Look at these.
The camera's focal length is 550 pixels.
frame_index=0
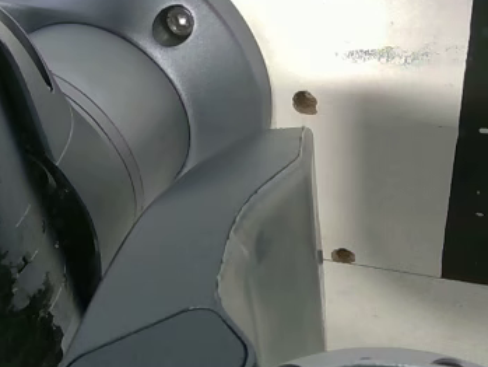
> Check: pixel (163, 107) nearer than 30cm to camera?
Yep.
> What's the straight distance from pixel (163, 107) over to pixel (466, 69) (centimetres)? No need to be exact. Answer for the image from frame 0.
10
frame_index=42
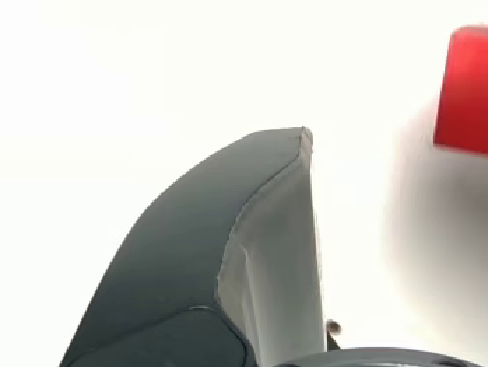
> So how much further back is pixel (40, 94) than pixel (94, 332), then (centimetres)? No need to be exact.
24
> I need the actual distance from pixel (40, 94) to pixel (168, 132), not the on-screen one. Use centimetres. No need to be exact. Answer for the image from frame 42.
8
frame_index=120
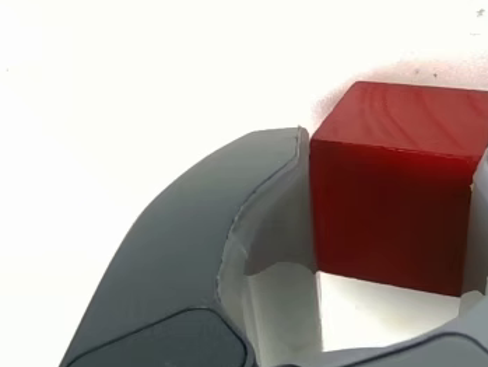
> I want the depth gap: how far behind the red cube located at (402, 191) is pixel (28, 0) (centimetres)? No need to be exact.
8
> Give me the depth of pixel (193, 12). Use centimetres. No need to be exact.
17
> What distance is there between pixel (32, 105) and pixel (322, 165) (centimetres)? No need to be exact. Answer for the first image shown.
11
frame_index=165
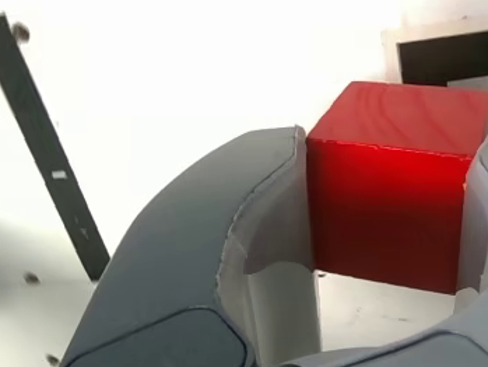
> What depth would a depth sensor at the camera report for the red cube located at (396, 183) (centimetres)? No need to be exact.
11
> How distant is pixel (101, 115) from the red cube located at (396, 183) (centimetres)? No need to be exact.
19
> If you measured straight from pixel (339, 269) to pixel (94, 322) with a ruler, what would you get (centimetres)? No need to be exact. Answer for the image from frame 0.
16
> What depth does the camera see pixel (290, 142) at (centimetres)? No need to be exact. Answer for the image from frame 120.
11
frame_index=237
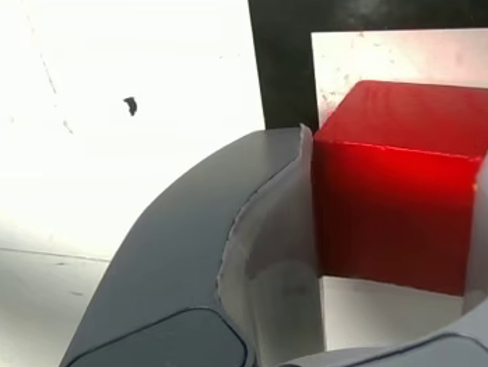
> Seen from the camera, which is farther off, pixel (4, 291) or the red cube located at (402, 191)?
pixel (4, 291)
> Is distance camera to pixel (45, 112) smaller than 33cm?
Yep.
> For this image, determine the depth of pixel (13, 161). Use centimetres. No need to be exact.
23
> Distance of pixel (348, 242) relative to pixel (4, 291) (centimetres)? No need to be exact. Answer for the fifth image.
20
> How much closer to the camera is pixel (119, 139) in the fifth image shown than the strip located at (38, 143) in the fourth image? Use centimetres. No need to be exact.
9
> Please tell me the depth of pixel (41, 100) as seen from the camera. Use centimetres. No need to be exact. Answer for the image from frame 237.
21
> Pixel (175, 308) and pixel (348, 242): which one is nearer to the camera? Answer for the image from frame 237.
pixel (175, 308)
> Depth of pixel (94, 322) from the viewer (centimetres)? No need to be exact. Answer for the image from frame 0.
8
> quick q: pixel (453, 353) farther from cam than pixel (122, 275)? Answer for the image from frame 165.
Nope.
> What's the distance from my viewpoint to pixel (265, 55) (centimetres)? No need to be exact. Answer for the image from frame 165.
23
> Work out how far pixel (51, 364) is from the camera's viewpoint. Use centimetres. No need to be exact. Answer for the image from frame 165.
37
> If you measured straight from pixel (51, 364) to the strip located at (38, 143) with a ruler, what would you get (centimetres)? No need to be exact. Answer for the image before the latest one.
17
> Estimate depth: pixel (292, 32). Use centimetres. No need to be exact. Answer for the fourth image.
22
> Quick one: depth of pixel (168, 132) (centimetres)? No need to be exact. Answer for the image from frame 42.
28
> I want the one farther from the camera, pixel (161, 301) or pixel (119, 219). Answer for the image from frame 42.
pixel (119, 219)
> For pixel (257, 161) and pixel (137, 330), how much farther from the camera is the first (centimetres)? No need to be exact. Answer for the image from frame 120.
3
